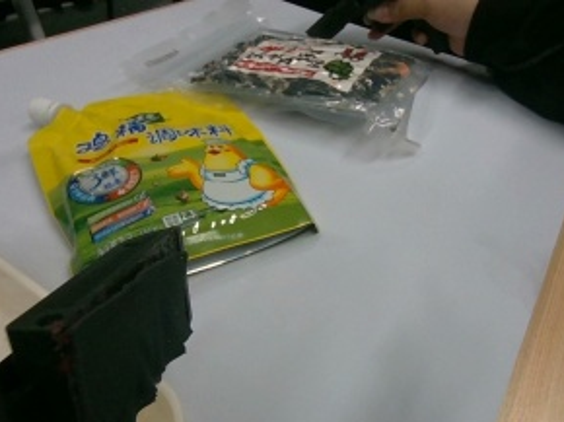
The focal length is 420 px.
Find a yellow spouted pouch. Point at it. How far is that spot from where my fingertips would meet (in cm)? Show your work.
Where the fingertips would meet: at (380, 261), depth ≈ 11.4 cm
Yellow spouted pouch: at (154, 160), depth ≈ 26.6 cm
Ahead = object depth − fingertip depth = 26.6 − 11.4 = 15.2 cm
Right of the fingertips ≈ -12.9 cm
Down from the fingertips ≈ -5.4 cm
Straight-line distance = √(ahead² + right² + down²) = √(15.2² + (-12.9)² + (-5.4)²) = 20.7 cm
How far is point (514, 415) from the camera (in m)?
0.219
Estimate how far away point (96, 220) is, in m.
0.229
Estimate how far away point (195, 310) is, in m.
0.220
